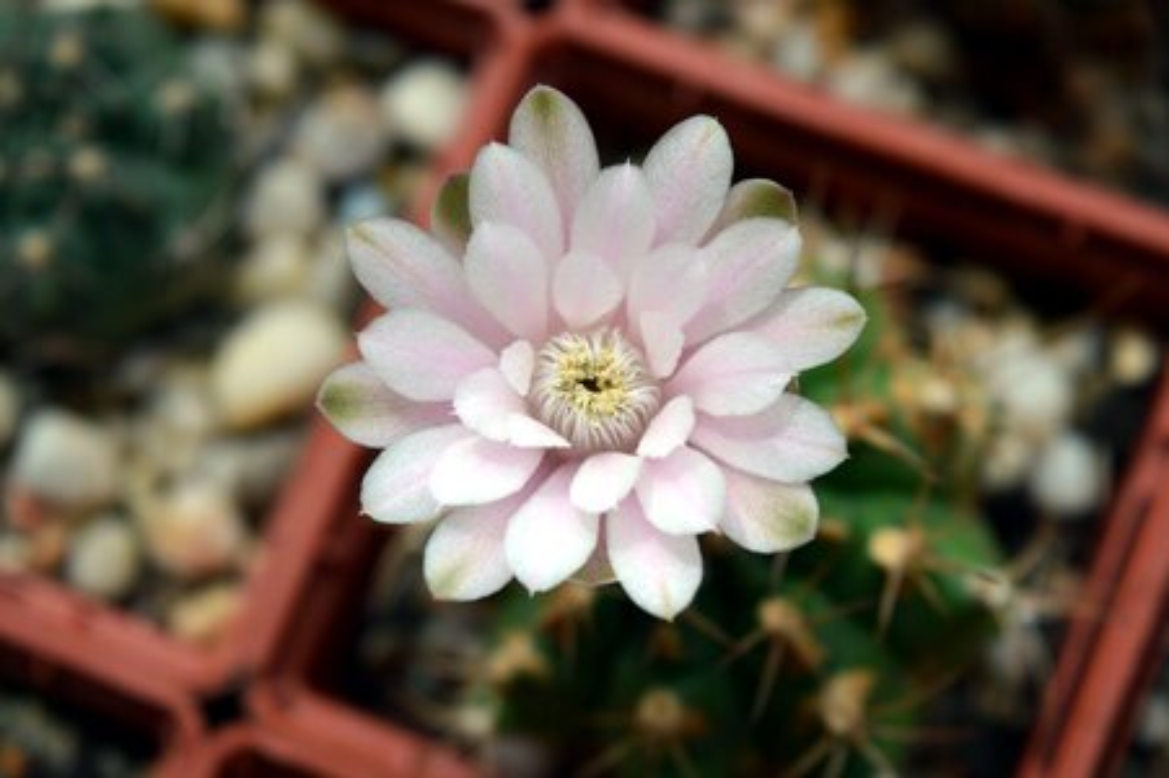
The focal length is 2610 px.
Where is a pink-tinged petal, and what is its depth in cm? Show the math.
Pixel: (776, 439)
Endpoints: (690, 436), (846, 444)
Size in pixels = √((846 − 690)² + (444 − 436)²) = 156 px
Real size ≈ 1.3 cm
Distance = focal length × real size / size in pixels = 2610 × 1.3 / 156 = 21.8 cm
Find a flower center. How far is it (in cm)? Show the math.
Pixel: (594, 390)
Endpoints: (540, 351), (644, 429)
Size in pixels = √((644 − 540)² + (429 − 351)²) = 130 px
Real size ≈ 1.1 cm
Distance = focal length × real size / size in pixels = 2610 × 1.1 / 130 = 22.1 cm
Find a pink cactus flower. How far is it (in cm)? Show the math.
Pixel: (589, 366)
Endpoints: (335, 424), (854, 304)
Size in pixels = √((854 − 335)² + (424 − 304)²) = 533 px
Real size ≈ 4.4 cm
Distance = focal length × real size / size in pixels = 2610 × 4.4 / 533 = 21.5 cm
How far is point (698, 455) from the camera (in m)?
0.213
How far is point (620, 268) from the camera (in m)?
0.218
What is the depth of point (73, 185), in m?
0.309
